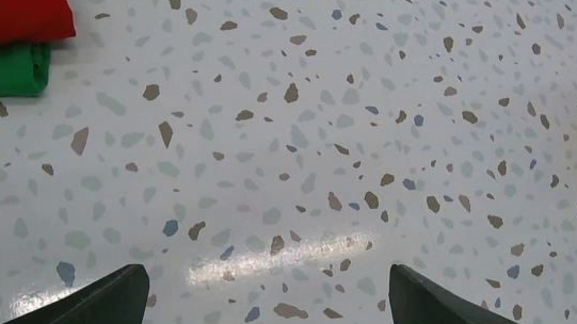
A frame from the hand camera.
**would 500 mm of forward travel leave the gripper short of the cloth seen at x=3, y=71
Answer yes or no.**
no

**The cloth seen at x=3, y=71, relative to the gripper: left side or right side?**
left

